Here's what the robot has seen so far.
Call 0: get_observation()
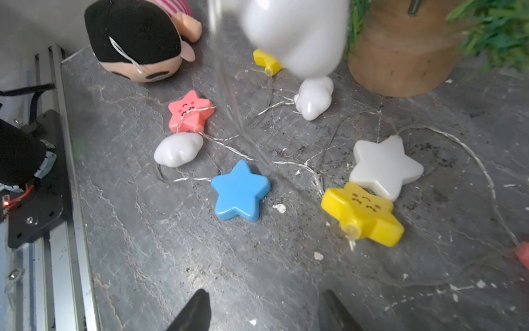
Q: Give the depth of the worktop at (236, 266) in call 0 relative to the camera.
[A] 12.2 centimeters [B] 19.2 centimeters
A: [B]
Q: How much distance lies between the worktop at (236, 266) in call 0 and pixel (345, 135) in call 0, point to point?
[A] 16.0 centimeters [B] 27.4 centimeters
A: [A]
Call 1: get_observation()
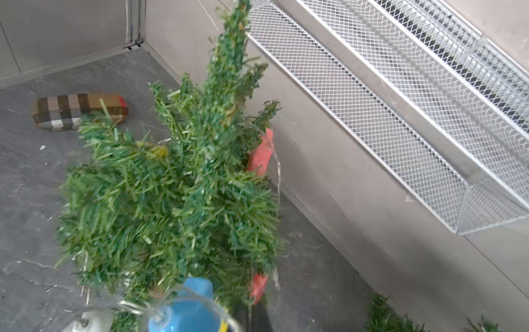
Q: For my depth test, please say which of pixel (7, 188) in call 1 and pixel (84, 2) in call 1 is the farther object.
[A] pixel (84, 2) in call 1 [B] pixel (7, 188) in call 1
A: [A]
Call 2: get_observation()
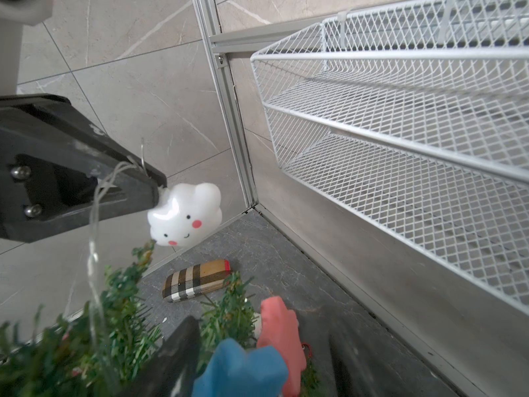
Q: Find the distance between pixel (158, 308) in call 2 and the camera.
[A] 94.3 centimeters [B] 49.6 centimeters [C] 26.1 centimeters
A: [B]
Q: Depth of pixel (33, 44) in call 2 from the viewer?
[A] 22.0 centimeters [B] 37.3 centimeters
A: [B]
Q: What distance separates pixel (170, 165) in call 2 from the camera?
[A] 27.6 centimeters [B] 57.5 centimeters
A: [B]
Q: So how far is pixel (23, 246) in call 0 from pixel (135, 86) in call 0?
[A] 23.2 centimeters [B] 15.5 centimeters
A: [A]
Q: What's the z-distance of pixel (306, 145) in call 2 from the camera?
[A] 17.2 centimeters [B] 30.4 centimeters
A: [B]
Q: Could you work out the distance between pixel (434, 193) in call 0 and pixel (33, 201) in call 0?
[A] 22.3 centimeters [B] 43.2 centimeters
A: [B]
